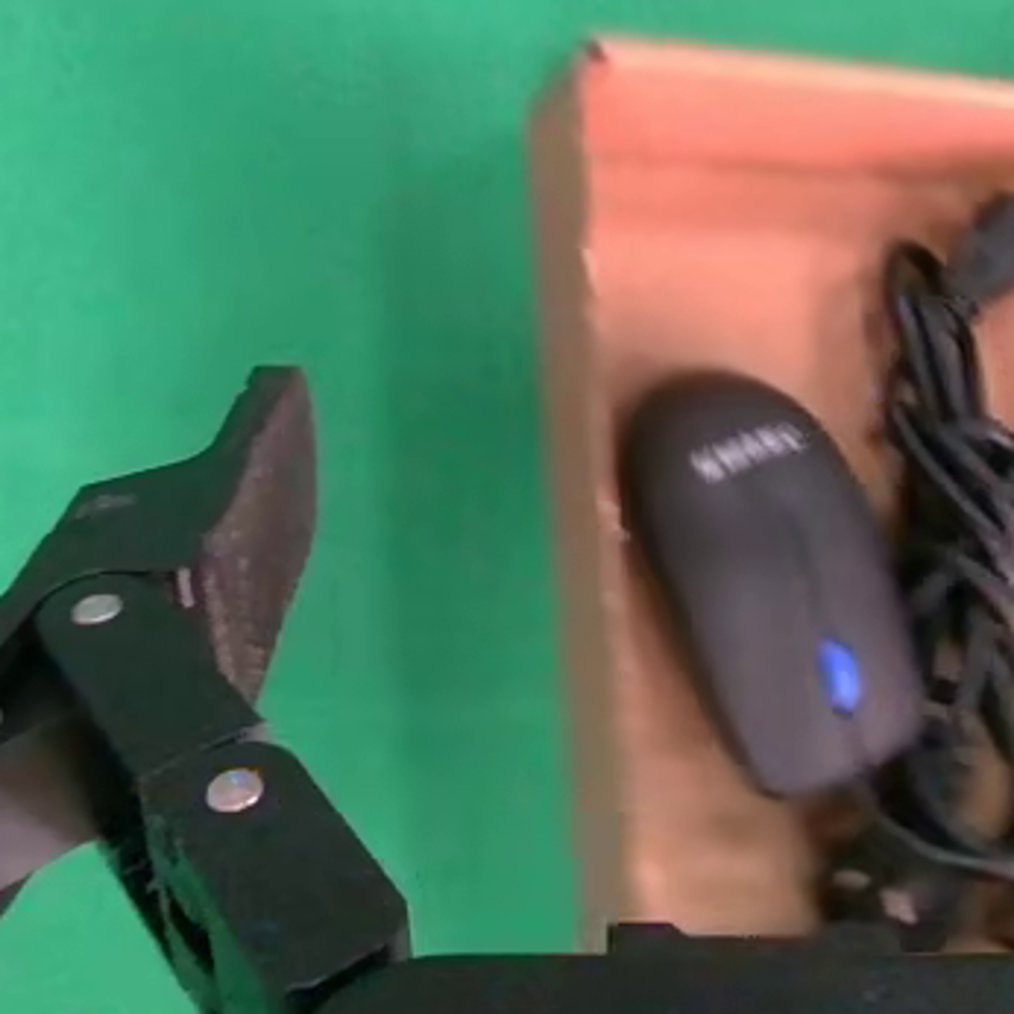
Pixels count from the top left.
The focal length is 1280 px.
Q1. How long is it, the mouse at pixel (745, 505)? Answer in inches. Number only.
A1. 4.1

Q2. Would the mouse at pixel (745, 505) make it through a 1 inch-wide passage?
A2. No

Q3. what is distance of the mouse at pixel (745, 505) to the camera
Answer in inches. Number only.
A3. 11.9

